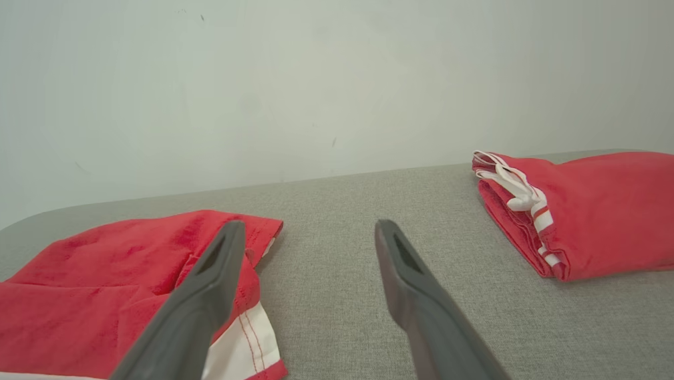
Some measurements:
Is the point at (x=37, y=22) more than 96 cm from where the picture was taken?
nope
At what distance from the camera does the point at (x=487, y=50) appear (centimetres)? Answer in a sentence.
The point at (x=487, y=50) sits about 47.7 cm away.
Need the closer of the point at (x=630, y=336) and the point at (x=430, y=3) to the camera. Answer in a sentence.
Pretty sure it's the point at (x=630, y=336).
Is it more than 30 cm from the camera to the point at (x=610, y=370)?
nope
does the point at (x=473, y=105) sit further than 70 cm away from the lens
nope
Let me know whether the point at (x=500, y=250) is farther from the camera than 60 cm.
nope
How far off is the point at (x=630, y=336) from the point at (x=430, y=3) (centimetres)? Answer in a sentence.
They're about 43.8 cm apart.
